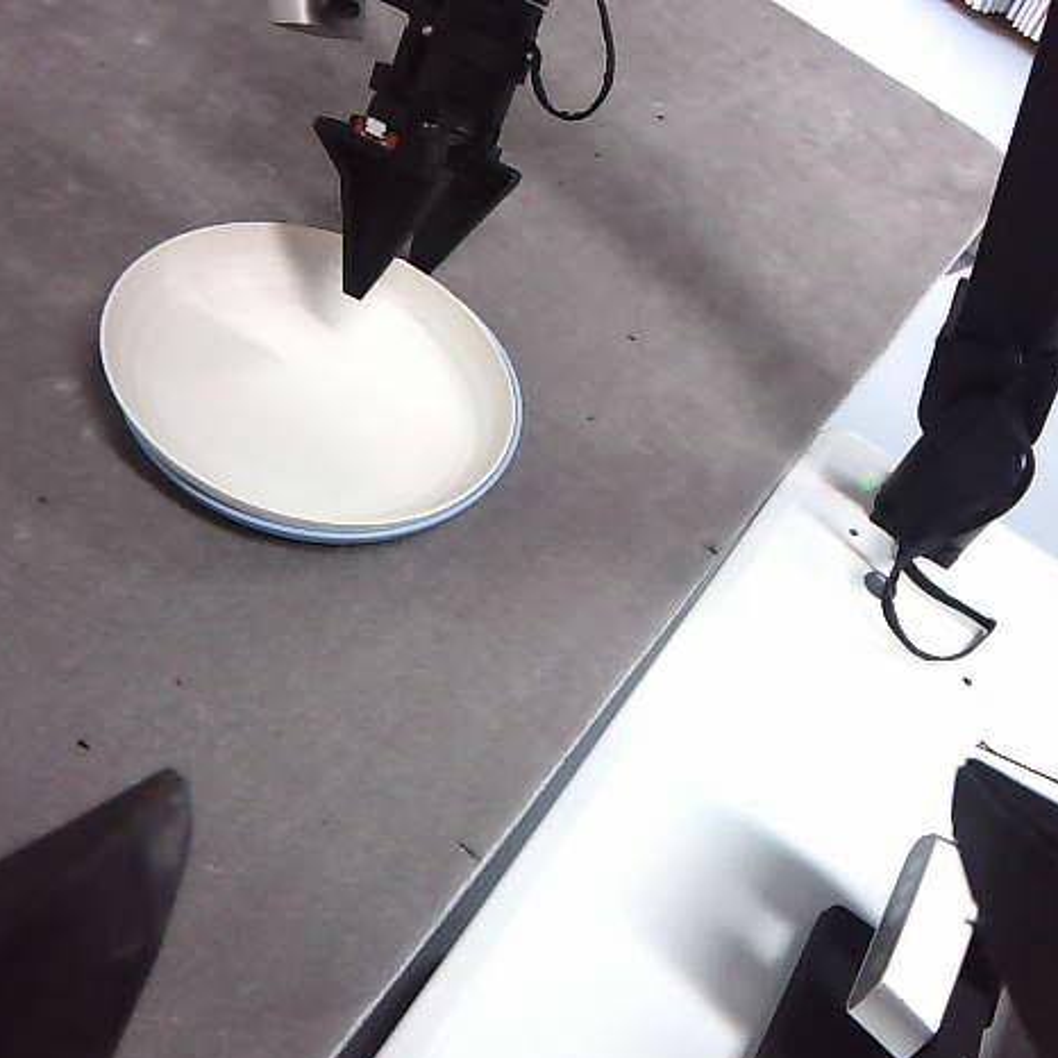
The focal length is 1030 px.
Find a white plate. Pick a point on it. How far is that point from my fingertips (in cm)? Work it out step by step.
Where the fingertips would meet: pixel (583, 793), depth ≈ 12.3 cm
White plate: pixel (318, 414), depth ≈ 53.3 cm
Ahead = object depth - fingertip depth = 53.3 - 12.3 = 41.0 cm
Right of the fingertips ≈ -13.4 cm
Down from the fingertips ≈ -9.8 cm
Distance = √(ahead² + right² + down²) = √(41.0² + (-13.4)² + (-9.8)²) = 44.2 cm
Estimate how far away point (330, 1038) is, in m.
0.378
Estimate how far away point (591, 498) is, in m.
0.567
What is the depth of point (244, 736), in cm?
43.2
